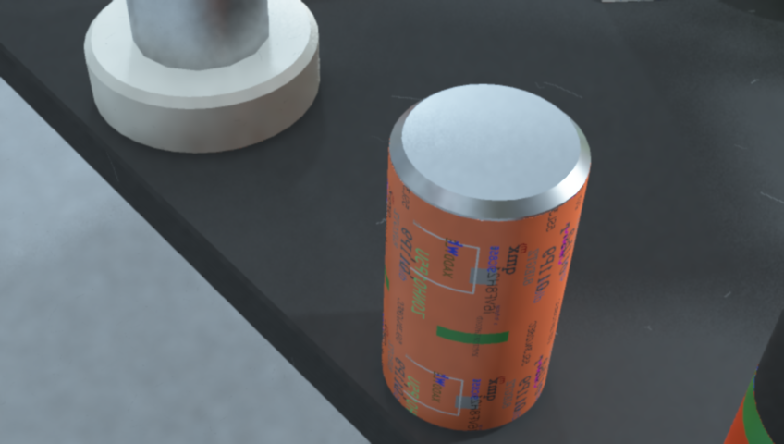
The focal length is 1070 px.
- the can @ (478,252) camera range (m): 0.34
- the point at (776,437) z-depth (m): 0.27
- depth at the point at (767,224) (m): 0.50
- greater camera distance (the point at (419,127), the point at (346,362)): point at (346,362)
- the point at (744,378) camera depth (m): 0.43
- the point at (422,197) depth value (m): 0.33
- distance camera to the point at (393,259) (m): 0.37
